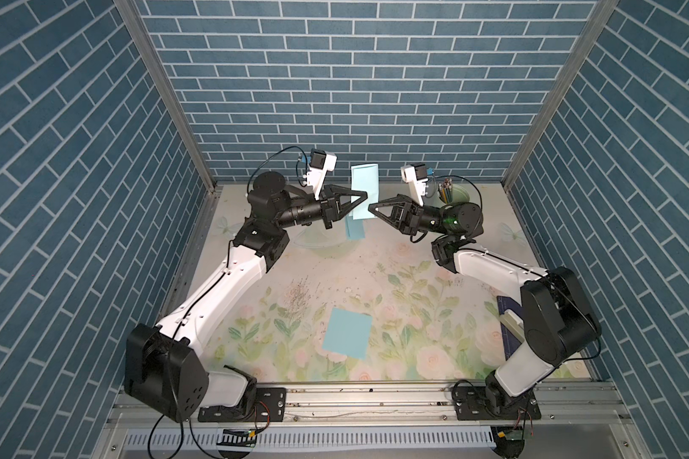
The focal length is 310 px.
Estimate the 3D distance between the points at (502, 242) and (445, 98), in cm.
52.6
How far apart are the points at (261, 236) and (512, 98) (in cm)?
90.5
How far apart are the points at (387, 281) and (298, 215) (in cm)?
47.3
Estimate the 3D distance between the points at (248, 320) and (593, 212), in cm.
99.5
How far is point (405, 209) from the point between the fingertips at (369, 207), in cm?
7.7
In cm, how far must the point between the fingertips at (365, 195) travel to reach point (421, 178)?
12.2
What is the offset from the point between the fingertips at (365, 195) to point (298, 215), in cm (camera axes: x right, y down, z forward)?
-13.4, 4.2, -4.3
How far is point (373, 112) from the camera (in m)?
1.02
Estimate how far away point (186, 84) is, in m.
0.95
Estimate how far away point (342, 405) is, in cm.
76.5
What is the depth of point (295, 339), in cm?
85.5
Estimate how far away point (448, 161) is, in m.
1.19
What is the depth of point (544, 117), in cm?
102.5
